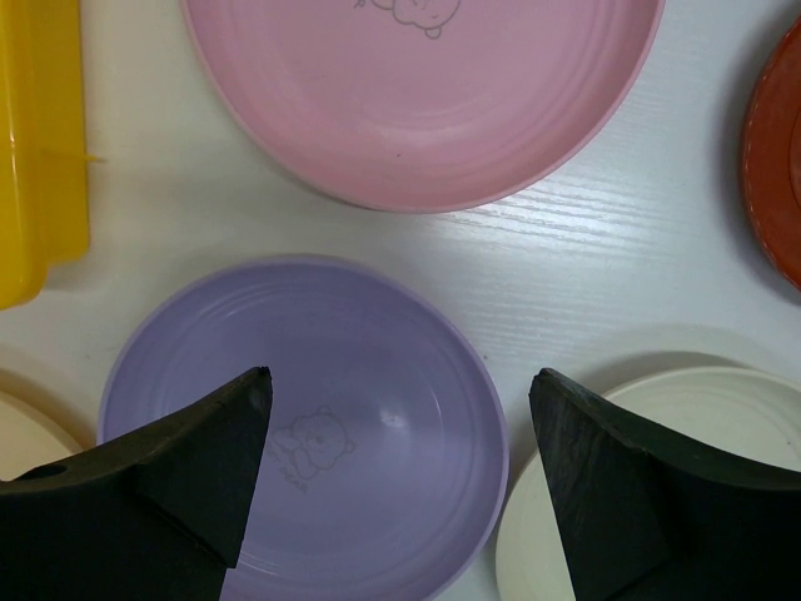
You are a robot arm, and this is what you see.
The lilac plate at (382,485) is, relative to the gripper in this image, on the left.
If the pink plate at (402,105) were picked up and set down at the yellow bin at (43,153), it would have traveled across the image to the left.
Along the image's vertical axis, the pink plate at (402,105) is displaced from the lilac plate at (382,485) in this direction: up.
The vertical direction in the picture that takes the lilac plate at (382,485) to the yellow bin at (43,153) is up.
